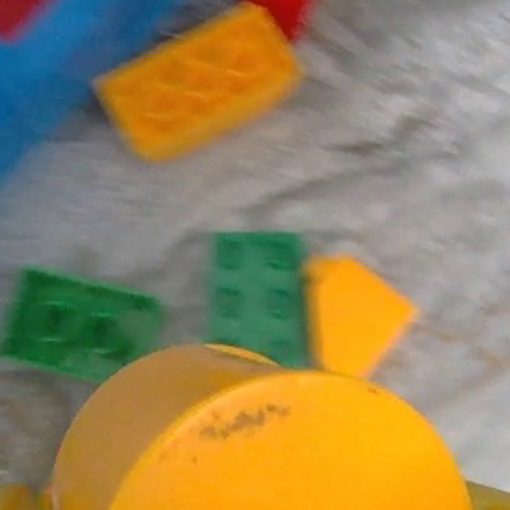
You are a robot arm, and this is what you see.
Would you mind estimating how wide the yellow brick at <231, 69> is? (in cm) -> Roughly 3.7 cm
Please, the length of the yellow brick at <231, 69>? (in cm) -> Roughly 6.6 cm
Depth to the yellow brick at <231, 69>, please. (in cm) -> Roughly 25.7 cm
